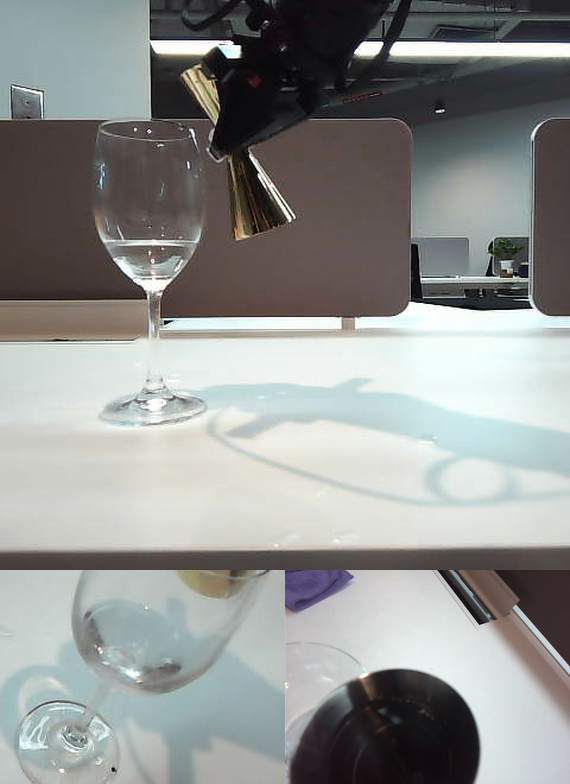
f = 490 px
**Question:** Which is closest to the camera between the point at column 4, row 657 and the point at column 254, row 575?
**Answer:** point at column 254, row 575

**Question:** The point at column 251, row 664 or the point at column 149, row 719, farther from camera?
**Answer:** point at column 251, row 664

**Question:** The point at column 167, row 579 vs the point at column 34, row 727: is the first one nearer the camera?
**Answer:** yes

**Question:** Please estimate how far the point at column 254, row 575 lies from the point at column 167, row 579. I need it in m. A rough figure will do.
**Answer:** 0.03

